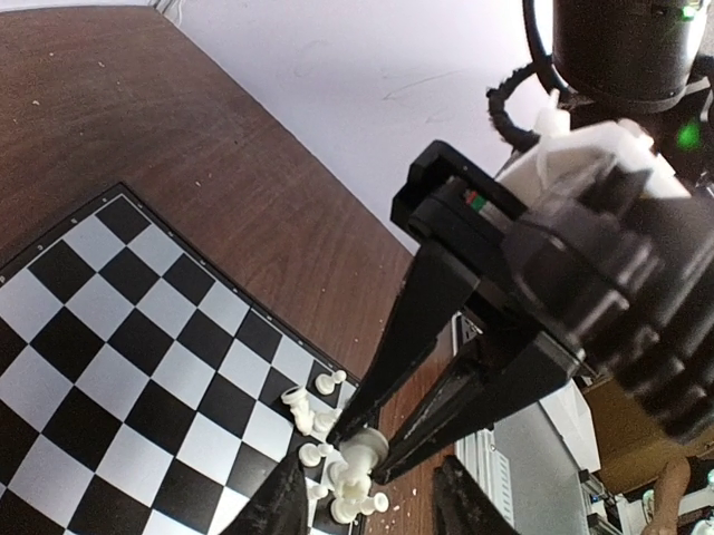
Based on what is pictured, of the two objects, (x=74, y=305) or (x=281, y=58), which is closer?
(x=74, y=305)

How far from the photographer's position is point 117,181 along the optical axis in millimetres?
244

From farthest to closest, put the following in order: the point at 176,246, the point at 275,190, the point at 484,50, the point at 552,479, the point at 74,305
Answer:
the point at 552,479 → the point at 484,50 → the point at 275,190 → the point at 176,246 → the point at 74,305

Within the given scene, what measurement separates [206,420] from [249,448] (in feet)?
0.101

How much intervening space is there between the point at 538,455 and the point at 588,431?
0.335 m

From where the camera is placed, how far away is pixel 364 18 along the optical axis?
47.6cm

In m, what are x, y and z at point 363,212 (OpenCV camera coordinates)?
(-0.007, -0.099, 0.561)

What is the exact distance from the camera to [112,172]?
24.4 cm

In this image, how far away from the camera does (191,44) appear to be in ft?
1.473

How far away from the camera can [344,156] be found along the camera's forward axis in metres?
0.603

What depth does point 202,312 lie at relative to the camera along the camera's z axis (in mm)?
232

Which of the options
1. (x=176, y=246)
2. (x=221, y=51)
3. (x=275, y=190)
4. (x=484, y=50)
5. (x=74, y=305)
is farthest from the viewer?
(x=221, y=51)

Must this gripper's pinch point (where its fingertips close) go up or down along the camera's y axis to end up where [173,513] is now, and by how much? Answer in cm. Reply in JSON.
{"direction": "down", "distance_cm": 6.4}

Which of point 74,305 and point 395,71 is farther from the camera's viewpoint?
point 395,71

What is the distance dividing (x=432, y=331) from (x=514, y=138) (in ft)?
0.245

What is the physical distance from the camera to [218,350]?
22.5 centimetres

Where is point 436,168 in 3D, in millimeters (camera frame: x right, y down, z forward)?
(22, -35, 116)

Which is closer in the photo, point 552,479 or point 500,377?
point 500,377

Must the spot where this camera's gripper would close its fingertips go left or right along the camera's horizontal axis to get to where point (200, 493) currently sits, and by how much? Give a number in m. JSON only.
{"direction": "left", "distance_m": 0.089}

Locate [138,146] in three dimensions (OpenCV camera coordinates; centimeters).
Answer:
(-20.3, -11.7, 27.9)

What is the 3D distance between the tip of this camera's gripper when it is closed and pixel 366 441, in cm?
3.0

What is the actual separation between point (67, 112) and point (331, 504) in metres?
0.371

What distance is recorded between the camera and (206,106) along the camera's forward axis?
394 mm

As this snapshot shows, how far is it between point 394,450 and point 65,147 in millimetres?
306

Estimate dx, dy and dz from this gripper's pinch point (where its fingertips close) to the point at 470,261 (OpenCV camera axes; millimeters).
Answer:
(28, -58, 11)

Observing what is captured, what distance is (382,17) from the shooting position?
472mm

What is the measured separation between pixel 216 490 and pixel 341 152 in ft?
1.766
